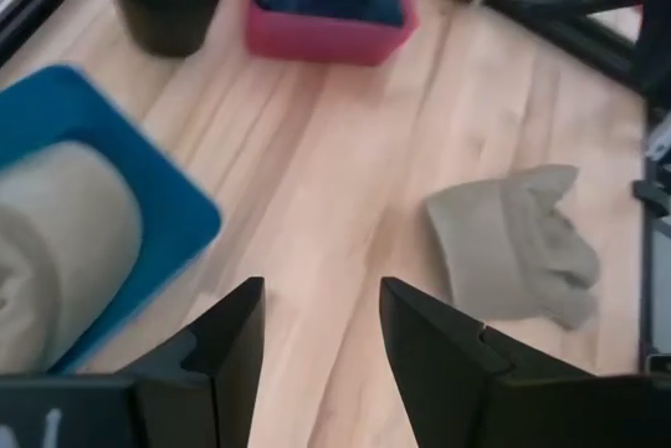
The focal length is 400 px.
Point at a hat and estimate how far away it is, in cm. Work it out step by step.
Position in the image: (521, 260)
Edges: (499, 179), (531, 316)
Apparent span = sqrt((531 - 499)**2 + (316 - 179)**2) = 141 px
Actual span ~ 15.2 cm
Distance from the camera = focal length * actual span / apparent span = 400 * 15.2 / 141 = 43.1 cm
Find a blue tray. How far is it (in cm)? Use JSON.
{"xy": [51, 110], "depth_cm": 33.0}
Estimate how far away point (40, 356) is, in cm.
23.1
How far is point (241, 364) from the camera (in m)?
0.077
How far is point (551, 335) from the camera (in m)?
0.441
